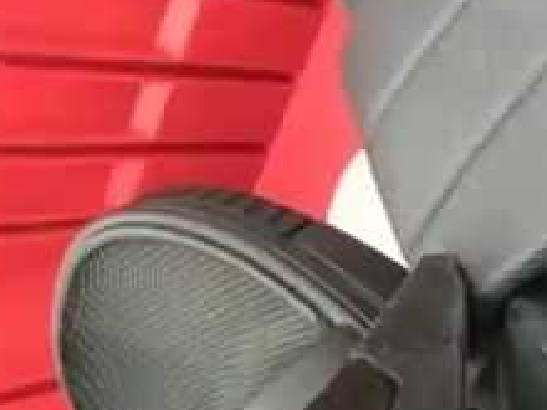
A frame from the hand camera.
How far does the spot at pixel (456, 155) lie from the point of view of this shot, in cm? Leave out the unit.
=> 10.5
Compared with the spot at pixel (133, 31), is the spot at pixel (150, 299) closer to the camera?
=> yes
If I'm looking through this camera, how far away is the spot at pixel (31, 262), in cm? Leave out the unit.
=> 28.8
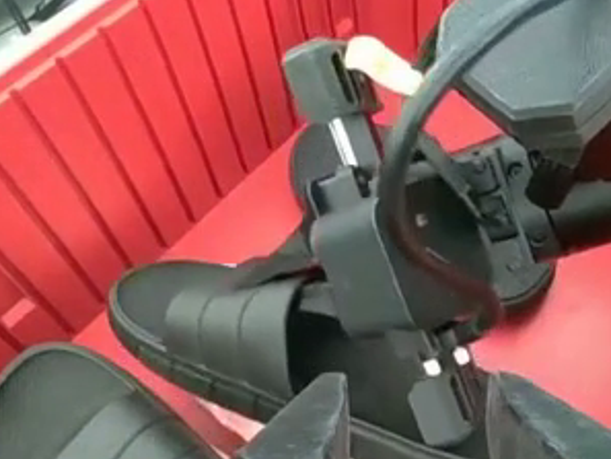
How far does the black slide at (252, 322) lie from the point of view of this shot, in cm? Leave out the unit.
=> 30.4
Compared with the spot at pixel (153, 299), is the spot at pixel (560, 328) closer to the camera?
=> no
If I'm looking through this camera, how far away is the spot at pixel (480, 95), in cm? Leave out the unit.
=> 18.0
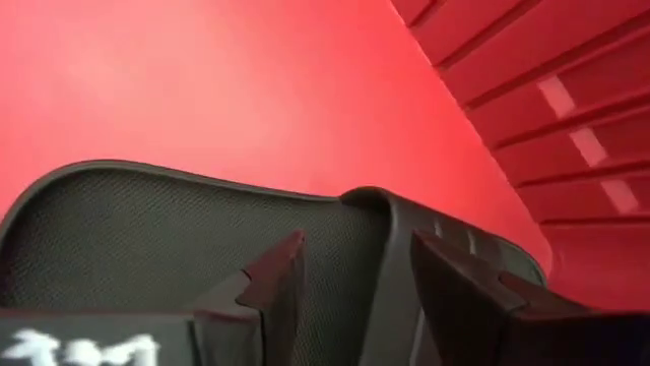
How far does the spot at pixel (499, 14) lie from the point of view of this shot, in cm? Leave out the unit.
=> 17.3
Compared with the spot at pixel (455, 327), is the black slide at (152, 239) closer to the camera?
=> no
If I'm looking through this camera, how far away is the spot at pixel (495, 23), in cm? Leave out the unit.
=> 17.8
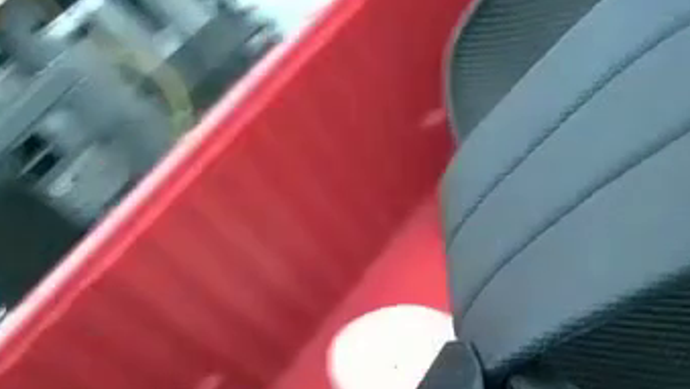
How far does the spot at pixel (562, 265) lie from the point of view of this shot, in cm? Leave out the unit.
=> 9.0
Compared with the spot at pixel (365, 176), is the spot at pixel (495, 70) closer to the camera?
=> yes
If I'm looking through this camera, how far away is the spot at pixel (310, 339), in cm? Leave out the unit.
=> 54.9
